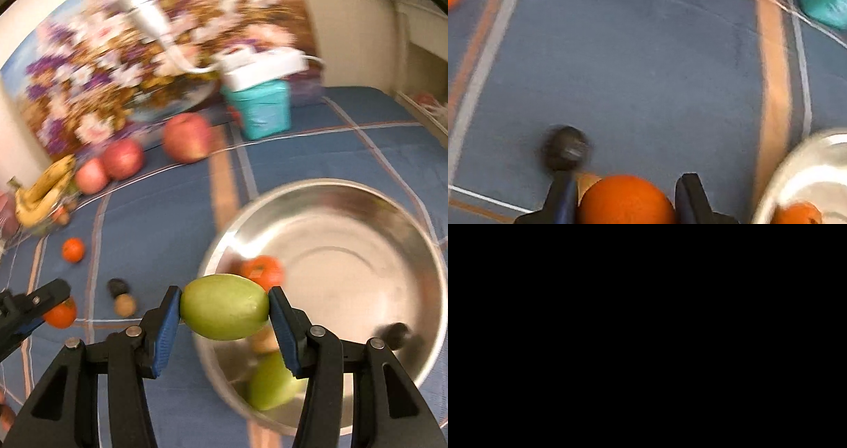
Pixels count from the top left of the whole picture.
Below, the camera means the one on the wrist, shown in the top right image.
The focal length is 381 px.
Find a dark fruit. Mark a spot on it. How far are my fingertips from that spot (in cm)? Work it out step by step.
Where the fingertips would meet: pixel (620, 180), depth ~ 13.1 cm
Dark fruit: pixel (565, 147), depth ~ 19.1 cm
Forward = object depth - fingertip depth = 19.1 - 13.1 = 6.0 cm
Right of the fingertips ~ -2.8 cm
Down from the fingertips ~ -0.1 cm
Straight-line distance = sqrt(forward**2 + right**2 + down**2) = sqrt(6.0**2 + (-2.8)**2 + (-0.1)**2) = 6.6 cm
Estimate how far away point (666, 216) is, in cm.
10.7
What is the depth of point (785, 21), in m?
0.316
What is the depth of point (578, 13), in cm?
24.4
